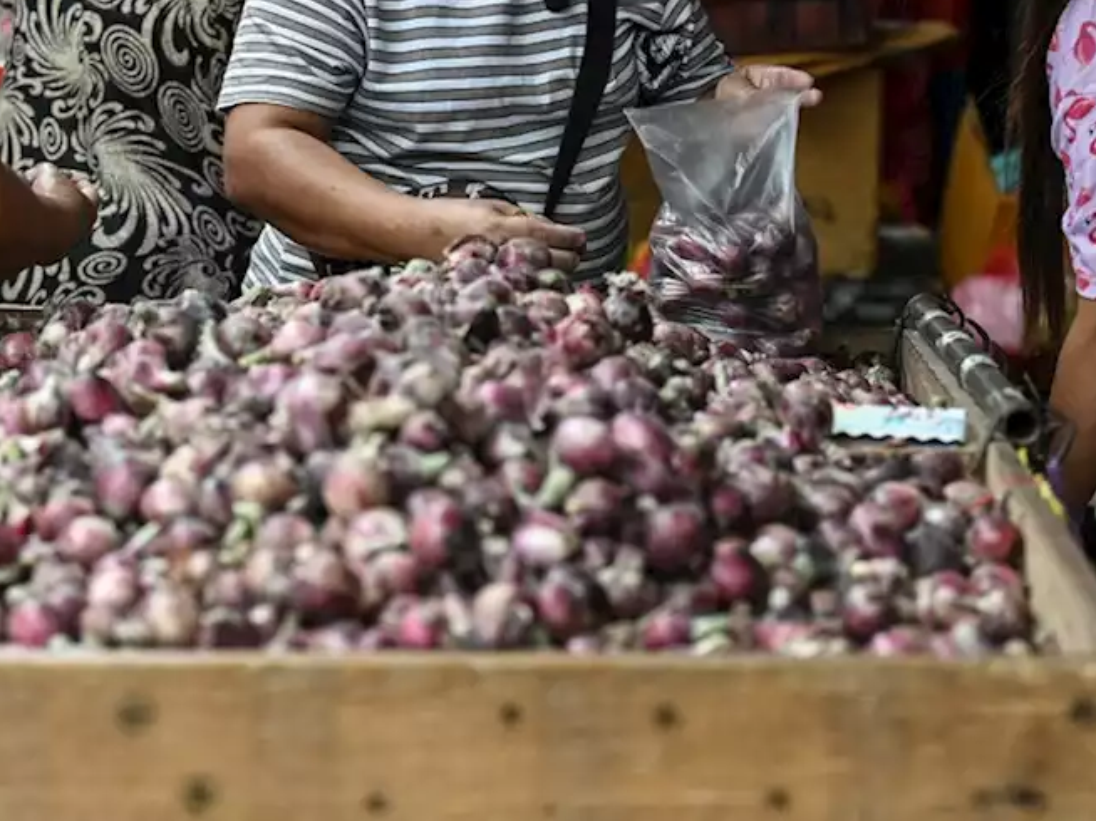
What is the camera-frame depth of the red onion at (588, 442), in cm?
230.7
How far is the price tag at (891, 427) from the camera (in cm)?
273.2
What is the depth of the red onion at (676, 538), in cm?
226.0
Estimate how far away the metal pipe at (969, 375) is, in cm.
286.1
